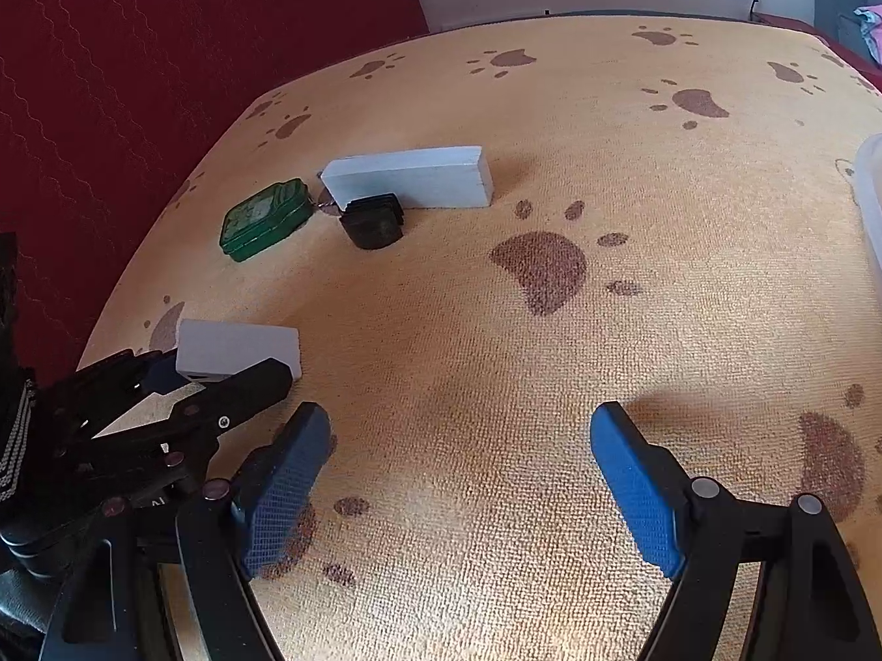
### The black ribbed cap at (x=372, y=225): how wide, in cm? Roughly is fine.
3cm

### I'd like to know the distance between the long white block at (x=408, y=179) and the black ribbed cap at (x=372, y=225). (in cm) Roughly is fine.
3cm

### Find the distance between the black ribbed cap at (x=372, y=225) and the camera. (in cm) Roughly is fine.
19cm

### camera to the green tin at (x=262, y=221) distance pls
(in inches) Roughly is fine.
9in

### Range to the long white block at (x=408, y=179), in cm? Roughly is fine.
19cm

